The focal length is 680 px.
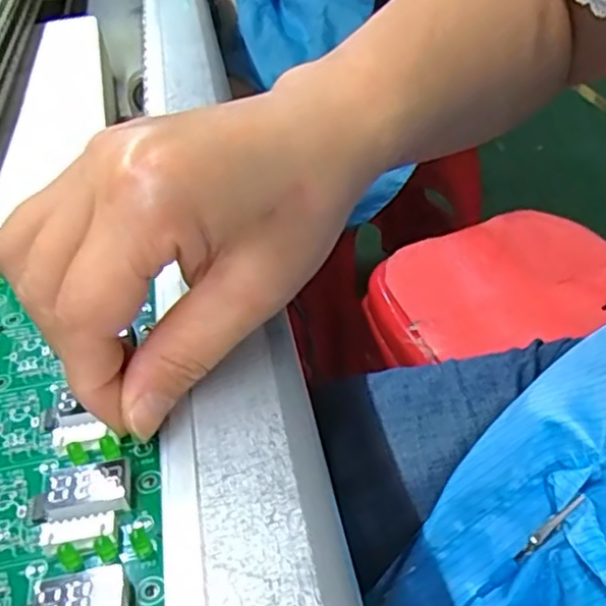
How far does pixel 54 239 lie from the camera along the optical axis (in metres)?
0.197

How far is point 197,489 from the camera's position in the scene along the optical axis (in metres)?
0.192

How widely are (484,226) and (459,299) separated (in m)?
0.125

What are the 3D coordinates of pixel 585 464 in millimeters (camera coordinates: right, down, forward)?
(139, 80, 328)

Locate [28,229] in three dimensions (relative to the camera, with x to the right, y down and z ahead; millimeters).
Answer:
(-83, -22, 211)

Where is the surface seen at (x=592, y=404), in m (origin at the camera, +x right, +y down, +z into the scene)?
(0.148, 0.053, 0.343)

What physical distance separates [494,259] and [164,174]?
0.677 meters

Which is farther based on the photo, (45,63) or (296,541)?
(45,63)

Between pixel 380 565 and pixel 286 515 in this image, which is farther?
pixel 380 565

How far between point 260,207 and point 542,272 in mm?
643

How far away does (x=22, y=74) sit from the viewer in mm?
657

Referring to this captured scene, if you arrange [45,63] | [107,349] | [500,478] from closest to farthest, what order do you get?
1. [107,349]
2. [500,478]
3. [45,63]

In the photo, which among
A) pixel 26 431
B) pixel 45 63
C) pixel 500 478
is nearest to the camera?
pixel 26 431

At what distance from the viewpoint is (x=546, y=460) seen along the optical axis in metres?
0.351

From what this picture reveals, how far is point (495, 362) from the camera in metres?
0.450

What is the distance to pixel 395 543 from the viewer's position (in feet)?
1.285

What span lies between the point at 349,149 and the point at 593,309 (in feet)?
1.887

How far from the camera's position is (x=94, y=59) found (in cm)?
83.8

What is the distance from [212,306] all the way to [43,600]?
9.3 cm

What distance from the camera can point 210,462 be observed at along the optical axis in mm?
197

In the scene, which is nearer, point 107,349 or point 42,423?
point 107,349

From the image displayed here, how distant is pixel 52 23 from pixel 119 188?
0.685 metres

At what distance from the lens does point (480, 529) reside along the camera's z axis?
36.4 centimetres
